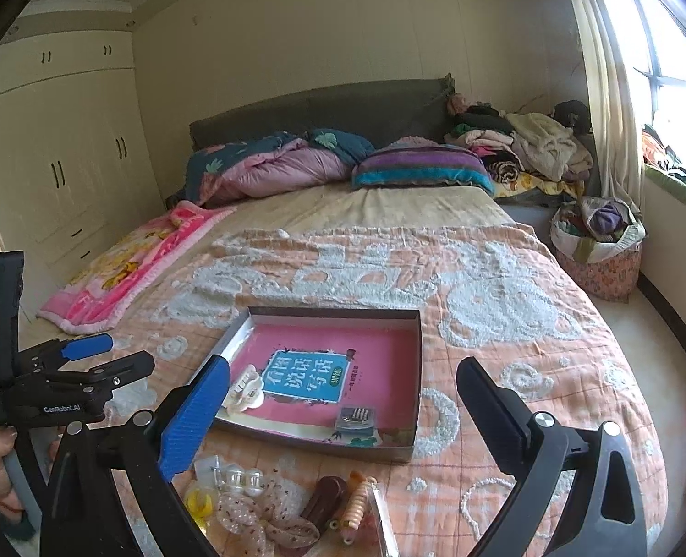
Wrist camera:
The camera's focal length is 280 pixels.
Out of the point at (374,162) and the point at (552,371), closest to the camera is the point at (552,371).
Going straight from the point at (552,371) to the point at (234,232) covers 1021 mm.
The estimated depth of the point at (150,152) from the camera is 2260 mm.
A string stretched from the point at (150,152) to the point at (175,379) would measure 2994 mm.
